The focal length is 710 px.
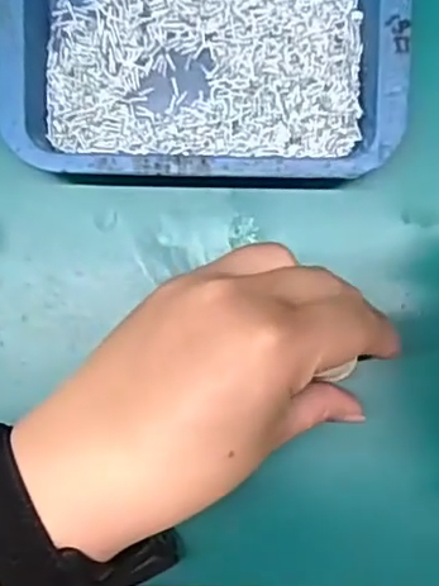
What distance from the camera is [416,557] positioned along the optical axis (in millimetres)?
362

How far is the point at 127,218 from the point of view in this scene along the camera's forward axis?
311 millimetres

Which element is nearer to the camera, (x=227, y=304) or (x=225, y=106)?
(x=227, y=304)

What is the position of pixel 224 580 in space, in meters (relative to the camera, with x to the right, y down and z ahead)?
(0.003, 0.154, 0.362)

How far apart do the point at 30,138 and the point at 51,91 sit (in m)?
0.03

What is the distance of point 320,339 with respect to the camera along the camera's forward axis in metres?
0.23

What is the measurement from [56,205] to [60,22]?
7.2cm

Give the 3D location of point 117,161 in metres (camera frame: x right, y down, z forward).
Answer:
(-0.040, -0.050, 0.287)

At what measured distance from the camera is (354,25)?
0.31m

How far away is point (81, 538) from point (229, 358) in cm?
7.7

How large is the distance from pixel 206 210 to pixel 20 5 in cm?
10.3

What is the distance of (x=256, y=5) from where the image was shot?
306 millimetres

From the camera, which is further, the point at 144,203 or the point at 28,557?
the point at 144,203

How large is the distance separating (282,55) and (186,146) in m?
0.05

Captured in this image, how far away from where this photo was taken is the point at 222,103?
0.31 m

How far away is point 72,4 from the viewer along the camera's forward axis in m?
0.31

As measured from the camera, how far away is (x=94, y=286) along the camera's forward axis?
310 mm

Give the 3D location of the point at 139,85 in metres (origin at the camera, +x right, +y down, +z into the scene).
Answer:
(-0.033, -0.083, 0.309)

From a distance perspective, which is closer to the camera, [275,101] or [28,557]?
[28,557]

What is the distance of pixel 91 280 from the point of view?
0.31 metres
